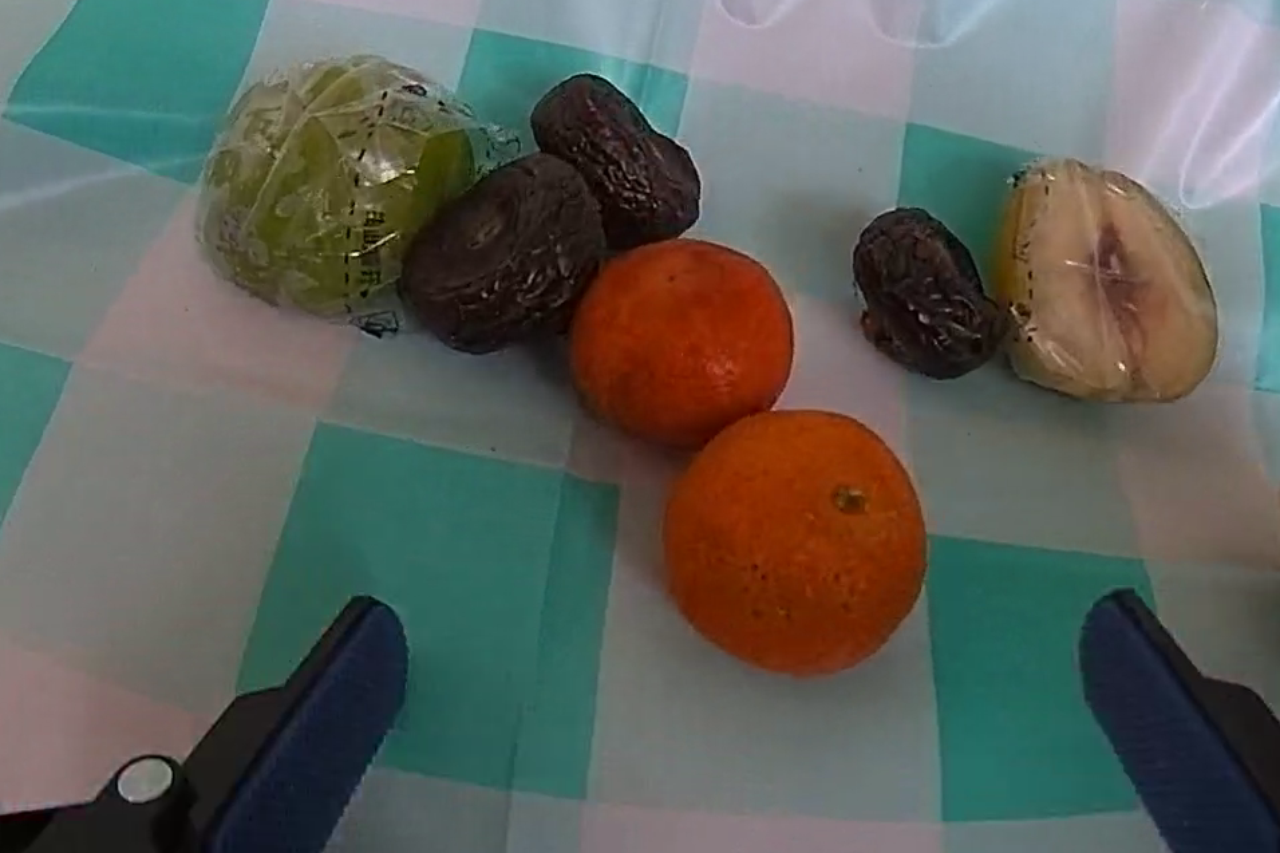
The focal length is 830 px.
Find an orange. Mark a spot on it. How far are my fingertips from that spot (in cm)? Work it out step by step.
Where the fingertips would meet: pixel (745, 588), depth ~ 13.1 cm
Orange: pixel (790, 534), depth ~ 11.6 cm
Ahead = object depth - fingertip depth = 11.6 - 13.1 = -1.5 cm
Right of the fingertips ~ 0.6 cm
Down from the fingertips ~ -1.2 cm
Straight-line distance = sqrt(ahead**2 + right**2 + down**2) = sqrt((-1.5)**2 + 0.6**2 + (-1.2)**2) = 2.0 cm
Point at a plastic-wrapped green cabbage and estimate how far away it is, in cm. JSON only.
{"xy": [336, 160], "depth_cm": 13.5}
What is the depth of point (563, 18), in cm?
18.8
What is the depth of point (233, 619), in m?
0.109
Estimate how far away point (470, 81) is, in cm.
18.6
